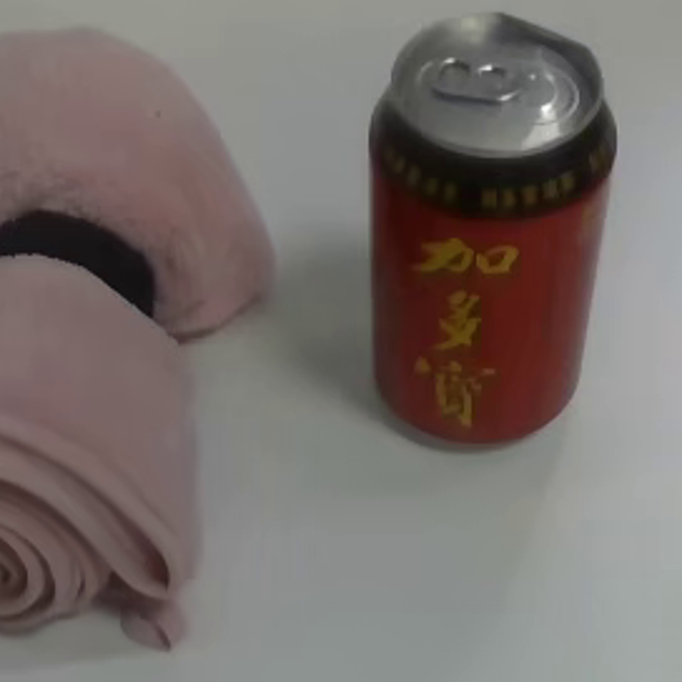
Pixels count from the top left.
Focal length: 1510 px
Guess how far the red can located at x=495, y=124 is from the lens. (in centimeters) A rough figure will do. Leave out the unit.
37

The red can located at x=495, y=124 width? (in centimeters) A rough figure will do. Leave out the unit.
6

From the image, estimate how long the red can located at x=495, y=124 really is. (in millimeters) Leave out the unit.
119

